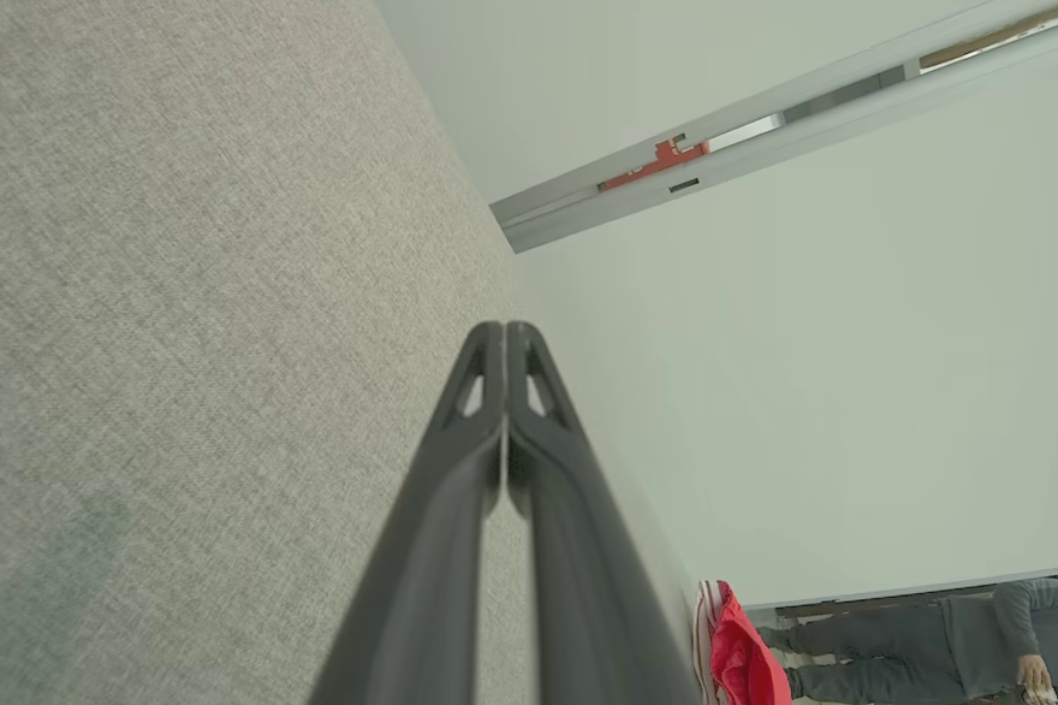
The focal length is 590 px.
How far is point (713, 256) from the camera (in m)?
0.747
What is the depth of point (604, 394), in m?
0.901
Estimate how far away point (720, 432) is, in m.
0.903
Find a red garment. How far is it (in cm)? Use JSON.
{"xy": [744, 669], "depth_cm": 50.7}
